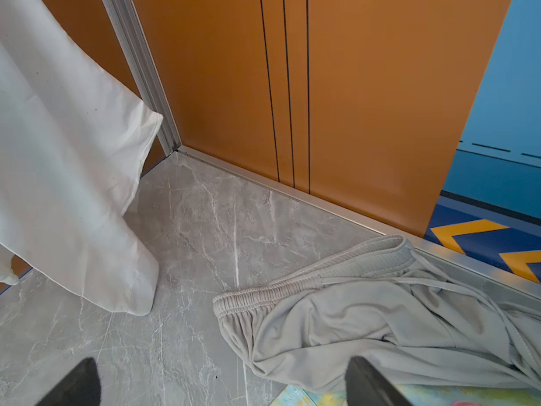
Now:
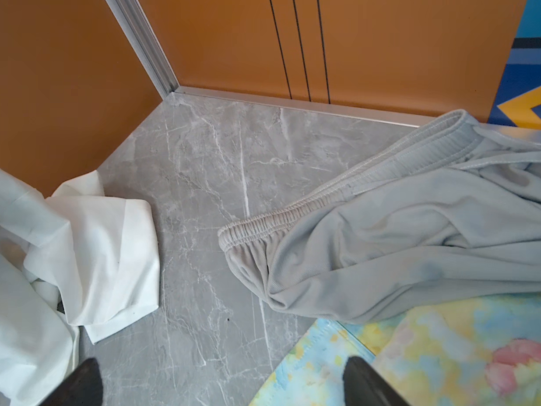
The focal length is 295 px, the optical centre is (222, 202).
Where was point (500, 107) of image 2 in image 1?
[432, 229]
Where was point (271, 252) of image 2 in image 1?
[256, 325]
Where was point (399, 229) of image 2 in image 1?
[353, 321]
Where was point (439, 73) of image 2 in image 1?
[392, 196]
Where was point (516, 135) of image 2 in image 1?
[441, 253]
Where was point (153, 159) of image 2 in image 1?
[155, 214]
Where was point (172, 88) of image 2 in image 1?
[175, 146]
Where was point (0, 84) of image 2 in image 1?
hidden
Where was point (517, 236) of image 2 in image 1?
[429, 342]
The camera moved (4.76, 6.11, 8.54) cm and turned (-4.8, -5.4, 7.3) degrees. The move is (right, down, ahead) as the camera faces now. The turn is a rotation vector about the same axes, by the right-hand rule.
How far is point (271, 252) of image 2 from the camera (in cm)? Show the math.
Same point in image 1: (256, 325)
Lens distortion: small, but non-square pixels can throw off triangulation
Estimated depth ≈ 31.2 cm
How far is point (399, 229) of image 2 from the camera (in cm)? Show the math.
Same point in image 1: (353, 321)
Lens distortion: small, but non-square pixels can throw off triangulation
Estimated depth ≈ 27.3 cm
